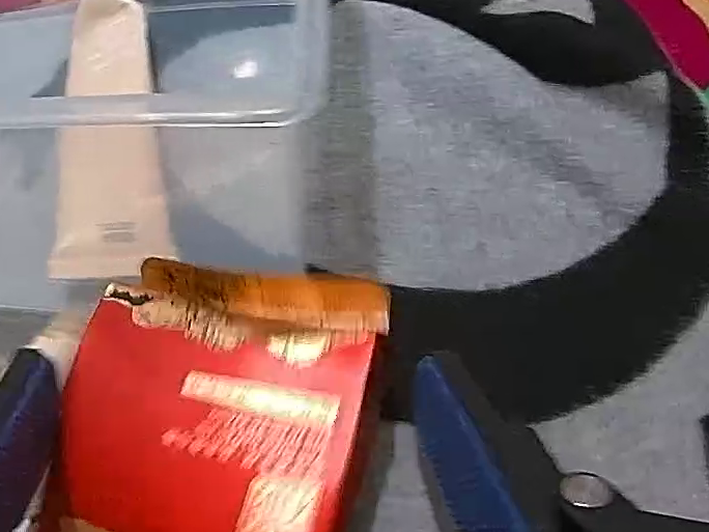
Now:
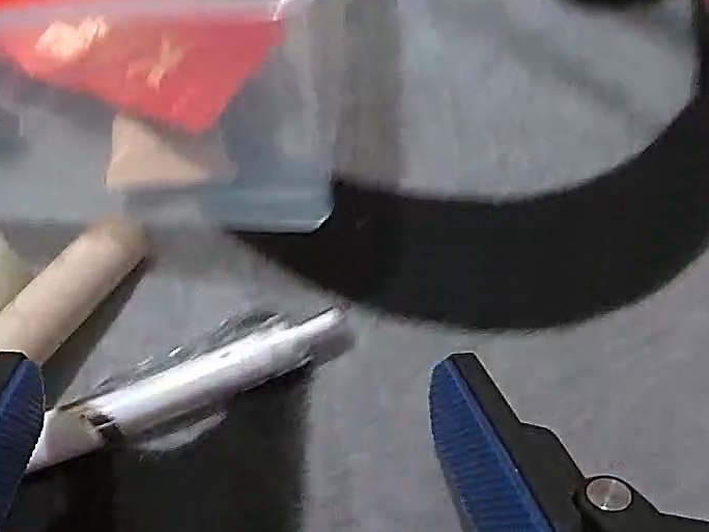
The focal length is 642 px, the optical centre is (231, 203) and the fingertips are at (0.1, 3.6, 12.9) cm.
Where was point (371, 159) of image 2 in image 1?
[347, 250]
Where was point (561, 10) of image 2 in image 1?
[537, 92]
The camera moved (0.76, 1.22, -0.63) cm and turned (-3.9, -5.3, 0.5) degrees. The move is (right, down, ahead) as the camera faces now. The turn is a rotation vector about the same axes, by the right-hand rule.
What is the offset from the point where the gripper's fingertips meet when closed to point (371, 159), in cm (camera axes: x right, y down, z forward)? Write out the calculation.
In image 1: (347, 250)
Lens distortion: small
Corrected for the turn = (347, 250) rotated by (3.9, 5.3, -0.5) degrees = (409, 205)
Shift in y = 205 − 159 = 46 px
Pixels from centre = 205 − 203 = 2 px
Depth = (focal length × move down − pixels from centre × move ahead) ÷ shift = (642 × 1.22 − 2 × (-0.63)) ÷ 46 = (783.24 − (-1.26)) ÷ 46 = 784.5 ÷ 46 = 17.1 cm
Right of the camera = (x − centre x) × depth ÷ focal length = (371 − 231) × 17.1 ÷ 642 = 3.7 cm
Down from the camera = (y − centre y) × depth ÷ focal length = (159 − 203) × 17.1 ÷ 642 = -1.2 cm
Offset = (right, down, depth) − fingertips = (3.7, -1.2, 17.1) − (0.1, 3.6, 12.9) = (3.6, -4.8, 4.2) cm
Between the fingers? no
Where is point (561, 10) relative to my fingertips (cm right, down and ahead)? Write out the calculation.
In image 1: (537, 92)
Lens distortion: too large to triangulate
Depth by eye ≈ 17.1 cm
Right of the camera ≈ 10.1 cm
Down from the camera ≈ -5.9 cm
Offset = (right, down, depth) − fingertips = (10.1, -5.9, 17.1) − (0.1, 3.6, 12.9) = (10.0, -9.5, 4.2) cm
Between the fingers? no
